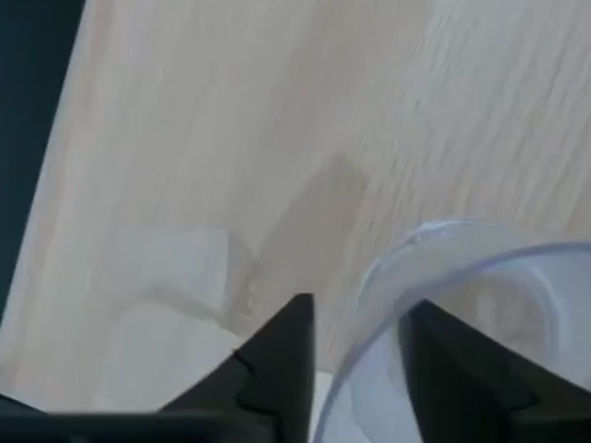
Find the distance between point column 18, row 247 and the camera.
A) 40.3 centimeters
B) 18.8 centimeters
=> B) 18.8 centimeters
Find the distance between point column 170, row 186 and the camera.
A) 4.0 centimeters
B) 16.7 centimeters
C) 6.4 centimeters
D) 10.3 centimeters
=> B) 16.7 centimeters
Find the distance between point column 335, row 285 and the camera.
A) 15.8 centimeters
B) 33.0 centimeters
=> A) 15.8 centimeters
